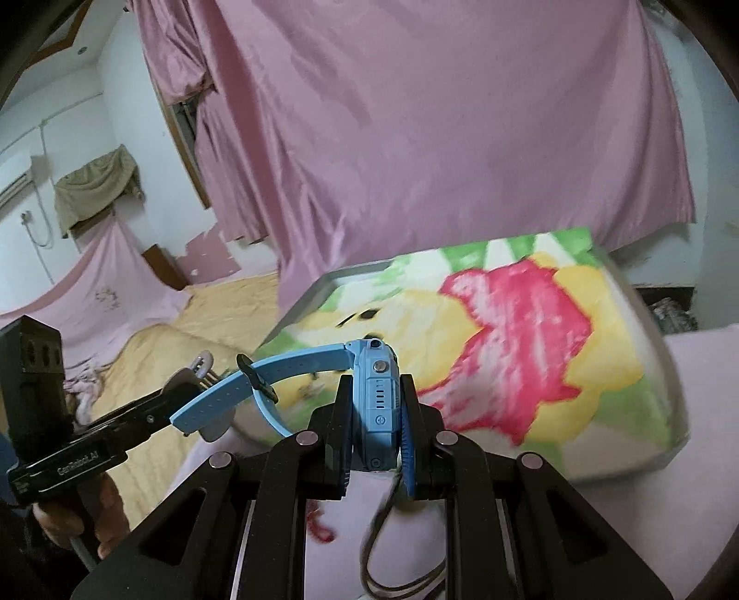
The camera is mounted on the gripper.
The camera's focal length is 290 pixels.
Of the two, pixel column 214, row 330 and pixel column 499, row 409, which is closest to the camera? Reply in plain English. In the comparison between pixel column 214, row 330 and pixel column 499, row 409, the closer to the camera is pixel column 499, row 409.
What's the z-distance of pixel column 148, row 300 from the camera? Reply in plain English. The distance from the camera to pixel column 148, row 300 is 1692 millimetres.
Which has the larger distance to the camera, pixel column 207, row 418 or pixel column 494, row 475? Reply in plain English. When pixel column 207, row 418 and pixel column 494, row 475 are compared by camera distance, the farther is pixel column 207, row 418.
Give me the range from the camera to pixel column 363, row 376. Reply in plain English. Looking through the camera, pixel column 363, row 376 is about 104 millimetres away.
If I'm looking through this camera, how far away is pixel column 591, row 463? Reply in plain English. From the lens, pixel column 591, row 463 is about 110 millimetres away.
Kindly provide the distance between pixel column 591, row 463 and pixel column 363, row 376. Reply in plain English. The real-world distance between pixel column 591, row 463 and pixel column 363, row 376 is approximately 147 millimetres.
